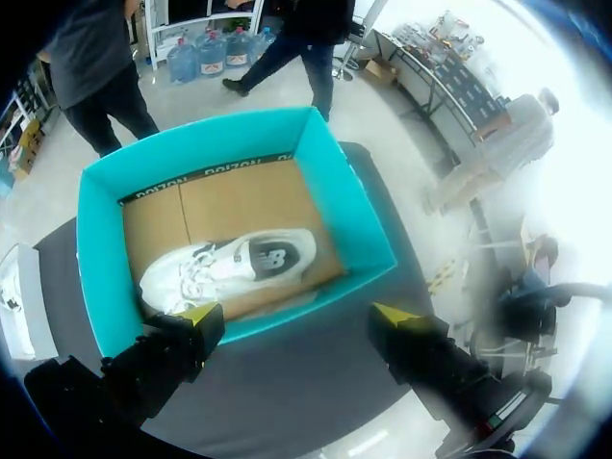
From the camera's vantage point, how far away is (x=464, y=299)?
1.53 metres

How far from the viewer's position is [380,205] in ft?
1.55

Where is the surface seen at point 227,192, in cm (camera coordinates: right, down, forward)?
(-15.2, -7.2, 37.0)

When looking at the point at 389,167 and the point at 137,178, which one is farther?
the point at 389,167

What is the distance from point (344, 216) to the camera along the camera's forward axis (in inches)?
13.30

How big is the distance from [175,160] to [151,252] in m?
0.17

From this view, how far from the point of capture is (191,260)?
255 millimetres

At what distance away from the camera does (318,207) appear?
1.331 feet

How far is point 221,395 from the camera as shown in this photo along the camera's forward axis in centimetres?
25.7

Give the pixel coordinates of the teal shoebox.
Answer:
(98, 279)

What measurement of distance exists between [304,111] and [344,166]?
4.79 inches

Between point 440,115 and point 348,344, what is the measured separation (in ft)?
9.77

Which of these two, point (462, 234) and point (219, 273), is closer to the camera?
point (219, 273)

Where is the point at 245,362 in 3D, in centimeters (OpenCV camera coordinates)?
(-10.5, 23.6, 29.4)

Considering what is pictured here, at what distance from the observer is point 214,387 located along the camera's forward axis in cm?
25.9

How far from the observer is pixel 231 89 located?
1469mm

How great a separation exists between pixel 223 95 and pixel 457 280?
2.83m

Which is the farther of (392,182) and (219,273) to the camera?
(392,182)
